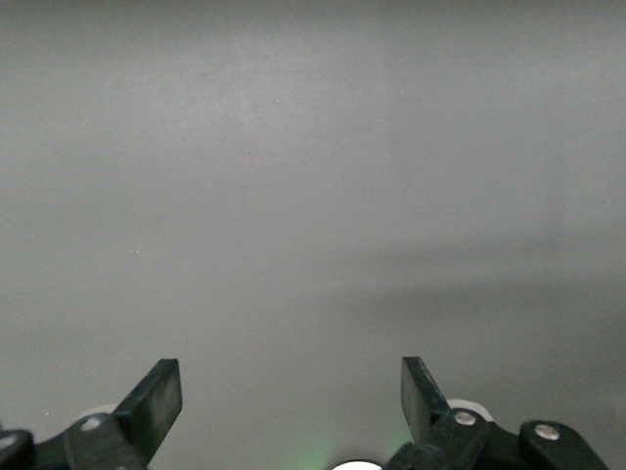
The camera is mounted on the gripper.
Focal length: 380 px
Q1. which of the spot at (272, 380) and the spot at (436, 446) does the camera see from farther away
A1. the spot at (272, 380)

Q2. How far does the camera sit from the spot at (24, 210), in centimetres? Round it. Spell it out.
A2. sixty-three centimetres

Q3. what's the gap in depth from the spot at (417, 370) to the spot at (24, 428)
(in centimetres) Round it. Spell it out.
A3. fifty-eight centimetres

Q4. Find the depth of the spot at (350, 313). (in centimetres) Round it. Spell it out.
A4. sixty-three centimetres

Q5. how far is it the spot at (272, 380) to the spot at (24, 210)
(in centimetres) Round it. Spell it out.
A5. fifty-one centimetres

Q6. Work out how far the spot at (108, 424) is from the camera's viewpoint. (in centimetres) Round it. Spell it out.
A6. eleven centimetres

